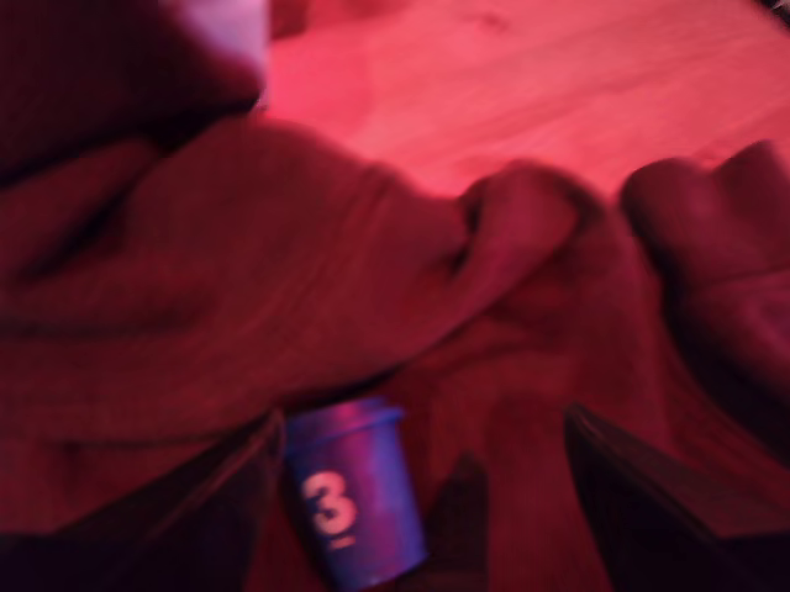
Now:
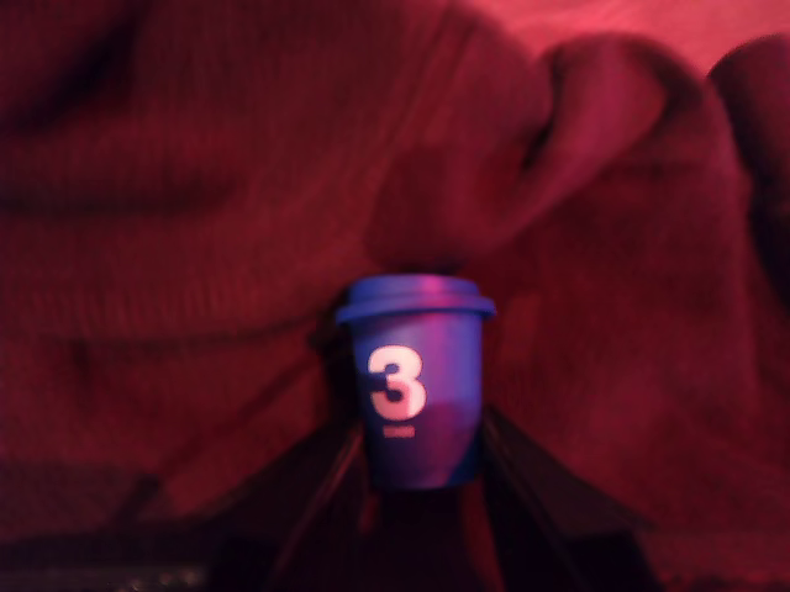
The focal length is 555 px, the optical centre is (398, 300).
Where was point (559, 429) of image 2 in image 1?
[485, 510]
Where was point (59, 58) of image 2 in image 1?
[65, 222]
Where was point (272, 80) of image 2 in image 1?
[233, 228]
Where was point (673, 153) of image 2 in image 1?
[582, 262]
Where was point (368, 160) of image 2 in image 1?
[305, 290]
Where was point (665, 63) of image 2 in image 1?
[573, 188]
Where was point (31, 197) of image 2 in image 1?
[39, 329]
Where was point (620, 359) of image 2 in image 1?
[539, 444]
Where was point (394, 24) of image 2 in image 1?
[324, 186]
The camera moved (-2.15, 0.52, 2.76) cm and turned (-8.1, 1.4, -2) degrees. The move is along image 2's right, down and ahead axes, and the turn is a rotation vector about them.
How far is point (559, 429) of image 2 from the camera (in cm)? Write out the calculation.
In image 1: (485, 510)
Lens distortion: small
Without the rotation = (485, 510) rotated by (8.1, -1.4, 2) degrees = (462, 426)
Shift in x = 462 - 559 = -97 px
Pixels from centre = 462 - 398 = 64 px
Depth = (focal length * move right - pixels from centre * move ahead) / shift = (555 * (-2.15) - 64 * 2.76) / (-97) = (-1193.25 - 176.64) / (-97) = -1369.89 / (-97) = 14.1 cm
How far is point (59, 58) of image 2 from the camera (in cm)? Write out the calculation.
In image 1: (65, 222)
Lens distortion: small
Without the rotation = (65, 222) rotated by (8.1, -1.4, 2) degrees = (39, 125)
Shift in y = 125 - 58 = 67 px
Pixels from centre = 125 - 300 = -175 px
Depth = (focal length * move down - pixels from centre * move ahead) / shift = (555 * 0.52 - (-175) * 2.76) / 67 = (288.6 - (-483)) / 67 = 771.6 / 67 = 11.5 cm
